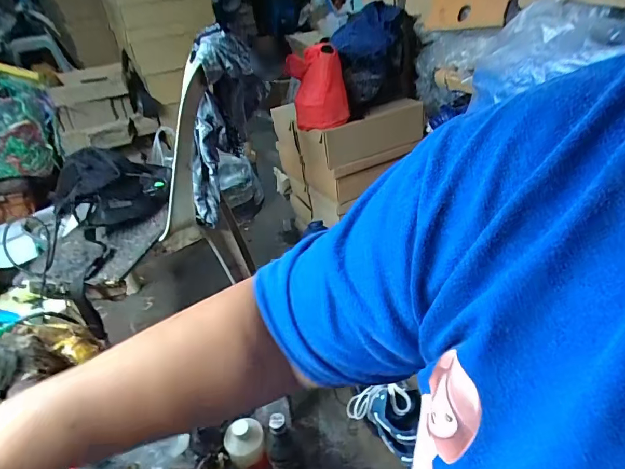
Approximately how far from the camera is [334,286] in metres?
0.24

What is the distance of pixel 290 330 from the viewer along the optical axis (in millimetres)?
275

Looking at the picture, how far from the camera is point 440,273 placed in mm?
188

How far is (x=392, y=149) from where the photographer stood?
44.45 inches

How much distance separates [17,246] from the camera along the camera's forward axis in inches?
56.10

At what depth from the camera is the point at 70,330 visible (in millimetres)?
473

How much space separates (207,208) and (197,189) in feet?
0.16

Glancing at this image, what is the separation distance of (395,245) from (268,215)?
151.1 cm

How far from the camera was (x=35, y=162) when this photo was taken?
1.52 metres

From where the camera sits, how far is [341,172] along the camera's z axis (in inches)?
42.91

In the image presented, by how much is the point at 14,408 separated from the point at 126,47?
1.66 metres

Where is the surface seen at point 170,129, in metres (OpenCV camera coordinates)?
(-0.532, -0.391, 1.535)

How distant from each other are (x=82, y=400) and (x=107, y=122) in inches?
62.80

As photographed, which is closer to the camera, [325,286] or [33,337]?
[325,286]

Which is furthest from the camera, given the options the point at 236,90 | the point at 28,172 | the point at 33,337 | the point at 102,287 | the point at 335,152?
the point at 28,172

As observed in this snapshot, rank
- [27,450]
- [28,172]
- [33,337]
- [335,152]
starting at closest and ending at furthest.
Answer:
[27,450] < [33,337] < [335,152] < [28,172]

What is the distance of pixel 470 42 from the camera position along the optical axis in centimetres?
90.3

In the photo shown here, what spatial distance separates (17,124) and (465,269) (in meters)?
1.70

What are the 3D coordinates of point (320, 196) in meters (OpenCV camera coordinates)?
(0.023, -0.108, 1.184)

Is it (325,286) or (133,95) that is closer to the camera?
(325,286)

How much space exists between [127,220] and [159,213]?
68mm

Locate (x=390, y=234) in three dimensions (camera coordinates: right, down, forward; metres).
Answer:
(0.040, 0.000, 0.211)
